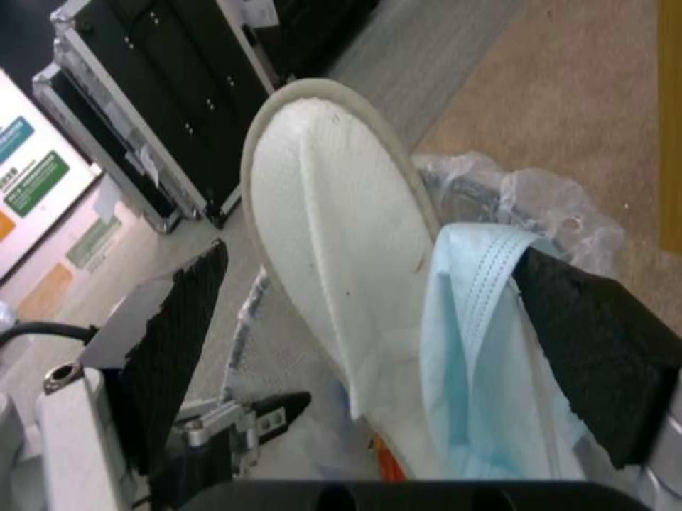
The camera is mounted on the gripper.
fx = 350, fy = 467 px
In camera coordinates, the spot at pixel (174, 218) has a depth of 1.8 m.
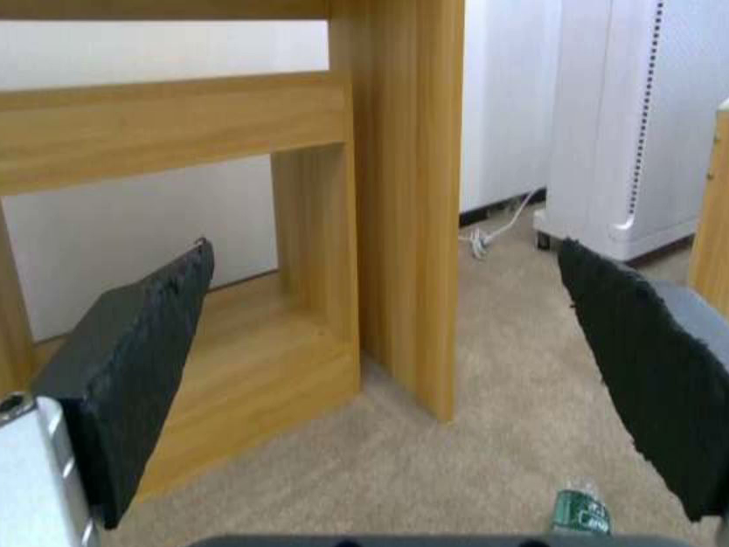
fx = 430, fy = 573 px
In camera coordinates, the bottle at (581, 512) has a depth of 0.6 m.
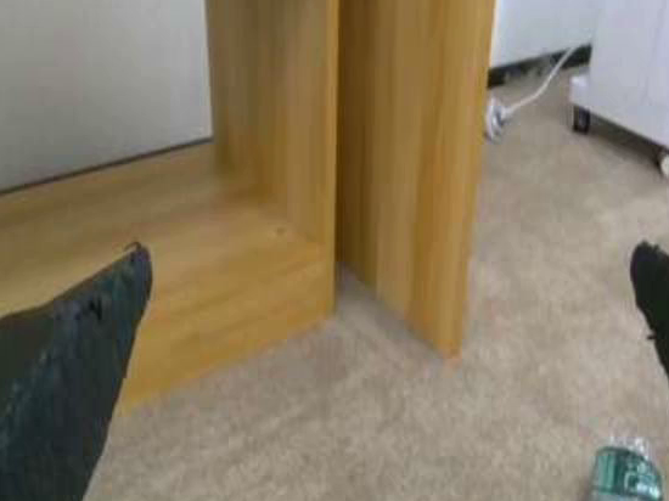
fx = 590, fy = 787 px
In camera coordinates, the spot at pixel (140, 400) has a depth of 0.7 m.
